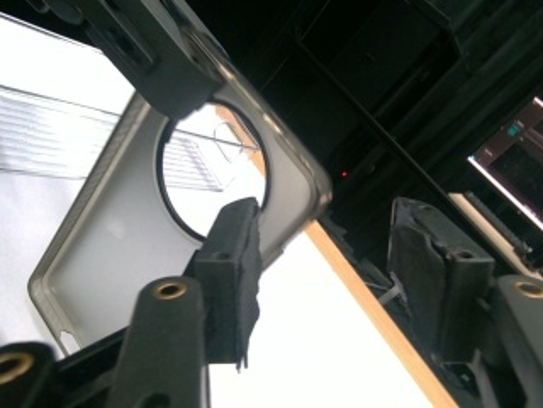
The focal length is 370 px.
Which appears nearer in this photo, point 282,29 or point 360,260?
point 282,29

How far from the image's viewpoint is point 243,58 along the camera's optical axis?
142.6 cm

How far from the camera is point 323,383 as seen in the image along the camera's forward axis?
0.334 m

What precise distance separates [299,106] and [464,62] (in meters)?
0.679

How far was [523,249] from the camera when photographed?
3.967 feet

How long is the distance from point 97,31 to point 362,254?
216.2cm

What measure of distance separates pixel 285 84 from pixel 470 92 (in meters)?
1.018

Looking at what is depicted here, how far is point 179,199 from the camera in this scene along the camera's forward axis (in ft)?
1.281

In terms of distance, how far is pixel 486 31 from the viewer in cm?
179.7

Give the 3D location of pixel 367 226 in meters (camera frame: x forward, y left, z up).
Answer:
(2.135, -0.564, -0.135)

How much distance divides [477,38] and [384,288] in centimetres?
140.7

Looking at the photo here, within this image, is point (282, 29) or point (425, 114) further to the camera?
point (425, 114)

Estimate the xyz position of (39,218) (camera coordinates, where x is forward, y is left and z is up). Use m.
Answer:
(0.275, 0.167, -0.010)

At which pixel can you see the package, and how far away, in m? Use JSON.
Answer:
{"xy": [36, 128], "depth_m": 0.331}

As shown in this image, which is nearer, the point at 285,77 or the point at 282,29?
the point at 282,29

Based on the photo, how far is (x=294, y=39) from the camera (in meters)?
1.402

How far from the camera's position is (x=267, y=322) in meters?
0.346

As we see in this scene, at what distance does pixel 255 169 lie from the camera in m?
0.564
